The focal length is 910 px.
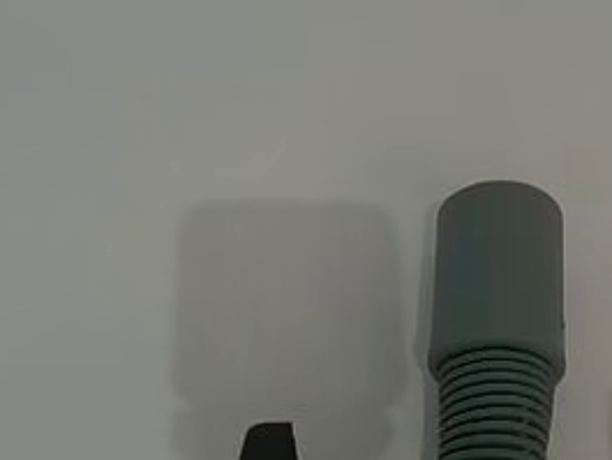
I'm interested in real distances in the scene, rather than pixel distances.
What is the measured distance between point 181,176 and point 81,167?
24 millimetres

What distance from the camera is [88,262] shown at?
0.22m

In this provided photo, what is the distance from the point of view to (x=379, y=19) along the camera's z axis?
0.813ft

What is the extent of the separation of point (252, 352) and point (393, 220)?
46mm

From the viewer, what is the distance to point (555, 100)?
0.759ft

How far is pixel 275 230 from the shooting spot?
220 mm

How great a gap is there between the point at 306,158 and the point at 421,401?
67 millimetres

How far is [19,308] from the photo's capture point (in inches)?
8.48

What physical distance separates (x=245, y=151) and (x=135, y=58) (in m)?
0.04

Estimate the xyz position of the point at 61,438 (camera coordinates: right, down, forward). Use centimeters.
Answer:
(-5.2, 4.5, 20.0)

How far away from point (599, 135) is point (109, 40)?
128mm

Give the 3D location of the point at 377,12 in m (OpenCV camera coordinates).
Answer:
(0.020, -0.057, 0.249)

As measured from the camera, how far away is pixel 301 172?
0.745 feet

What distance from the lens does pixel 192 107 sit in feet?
0.78

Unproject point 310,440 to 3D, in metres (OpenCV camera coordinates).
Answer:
(0.001, 0.046, 0.196)

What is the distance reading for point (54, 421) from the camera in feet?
0.66

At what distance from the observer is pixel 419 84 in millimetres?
237
